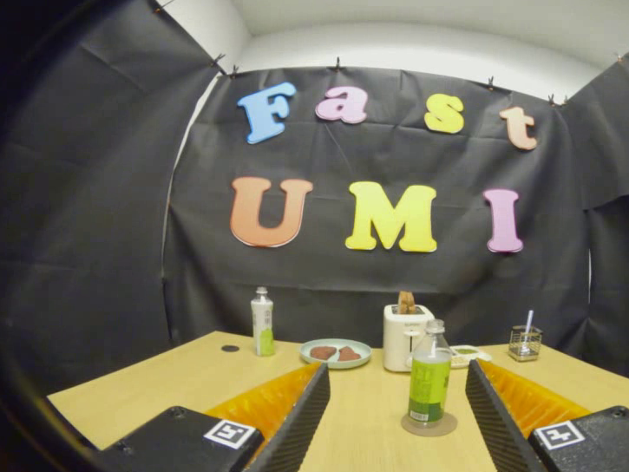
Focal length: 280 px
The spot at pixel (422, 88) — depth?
About 102.8 centimeters from the camera.
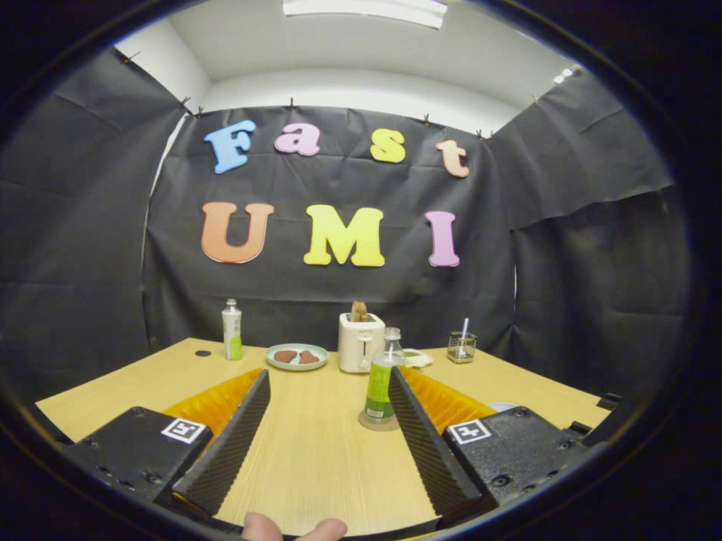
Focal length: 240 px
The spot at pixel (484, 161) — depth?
About 119.5 centimeters from the camera.
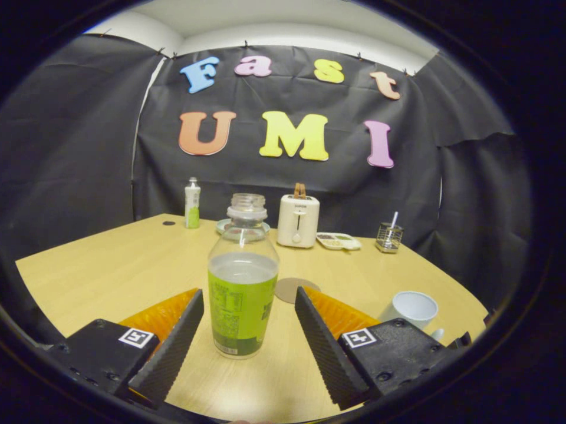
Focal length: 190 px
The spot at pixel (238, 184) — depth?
About 83.7 centimeters from the camera.
